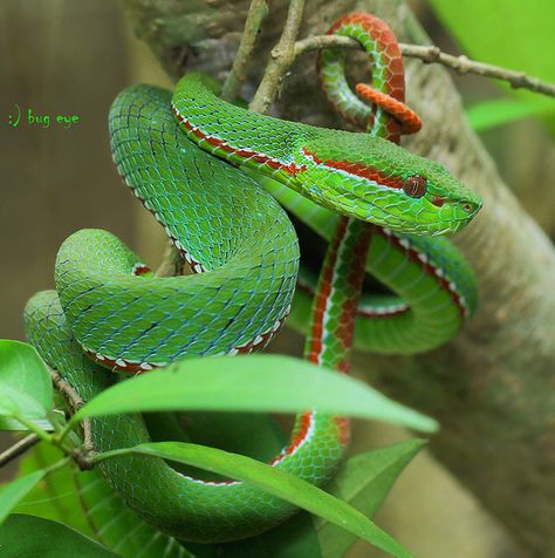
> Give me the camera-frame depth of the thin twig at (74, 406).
25.4 cm
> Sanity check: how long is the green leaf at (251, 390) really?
5.3 cm
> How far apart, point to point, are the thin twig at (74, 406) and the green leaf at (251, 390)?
8.3 cm
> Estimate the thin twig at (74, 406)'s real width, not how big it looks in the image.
0.3 cm
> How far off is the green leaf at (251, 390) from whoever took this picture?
18.2 cm
